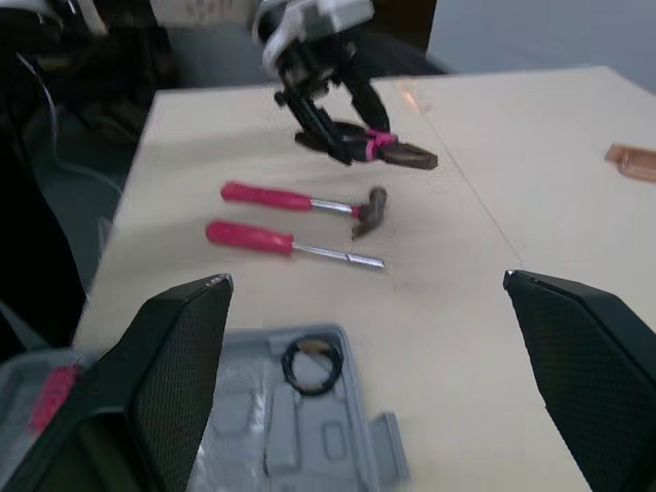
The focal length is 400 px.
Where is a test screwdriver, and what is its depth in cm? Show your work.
Location: (236, 235)
Edges: (206, 229), (380, 259)
Apparent size = √((380 - 206)² + (259 - 229)²) = 177 px
Actual size ≈ 17.4 cm
Distance = focal length × actual size / apparent size = 400 × 17.4 / 177 = 39.3 cm
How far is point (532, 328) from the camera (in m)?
0.09
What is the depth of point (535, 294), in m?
0.09
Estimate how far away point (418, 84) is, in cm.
71.7
